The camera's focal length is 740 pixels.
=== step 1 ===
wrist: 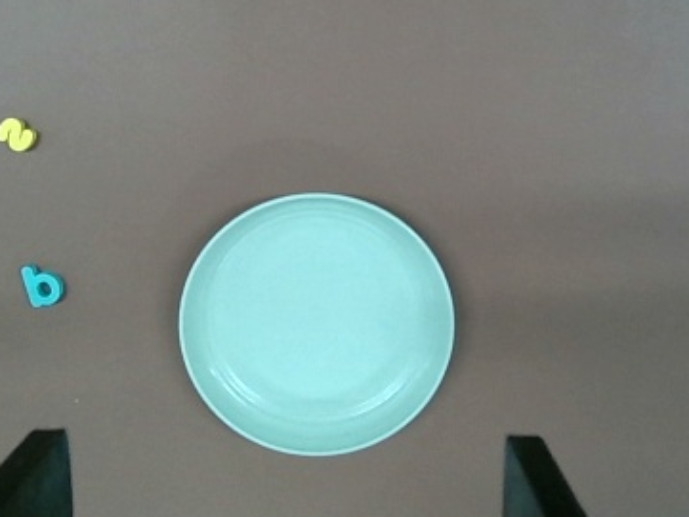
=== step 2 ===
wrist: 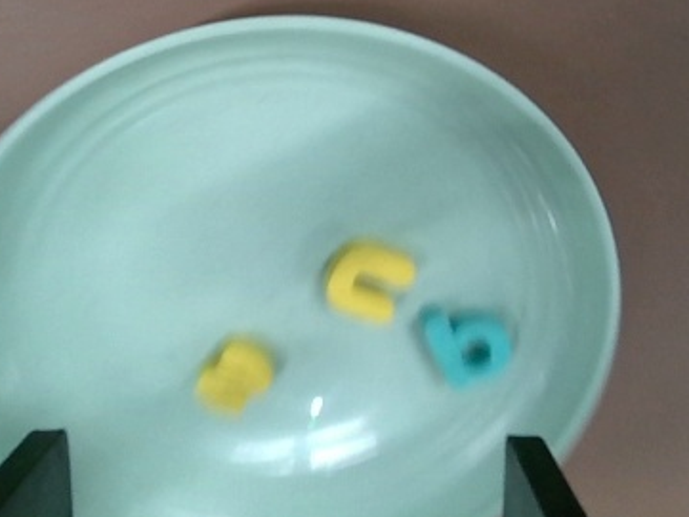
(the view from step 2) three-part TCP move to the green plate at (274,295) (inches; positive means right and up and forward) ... -0.4, 0.6, 2.8
